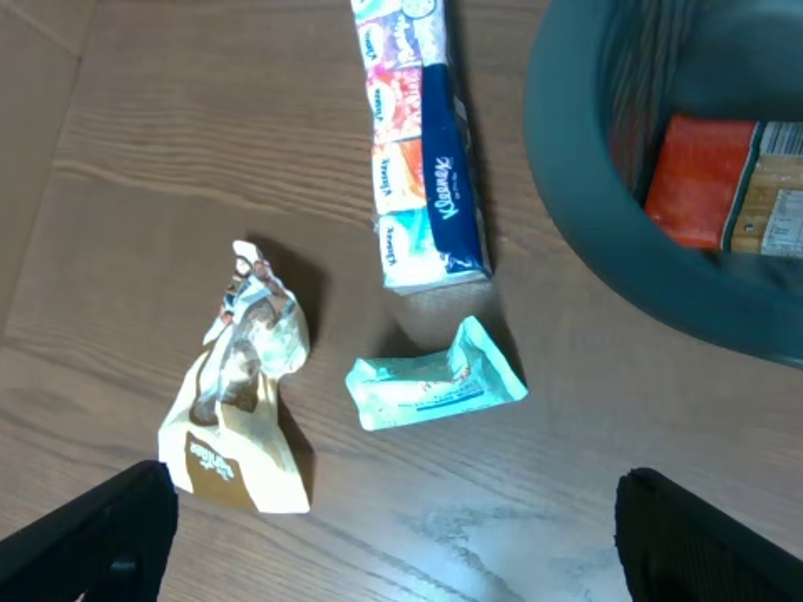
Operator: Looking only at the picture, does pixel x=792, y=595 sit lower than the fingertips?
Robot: yes
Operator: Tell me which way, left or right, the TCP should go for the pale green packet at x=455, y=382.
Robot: right
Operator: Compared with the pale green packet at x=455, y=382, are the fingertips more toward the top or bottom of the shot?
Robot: bottom
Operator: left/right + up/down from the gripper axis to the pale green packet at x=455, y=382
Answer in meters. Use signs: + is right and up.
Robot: (0.041, -0.138)
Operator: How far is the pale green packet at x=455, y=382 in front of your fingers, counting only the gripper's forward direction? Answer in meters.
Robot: 0.235
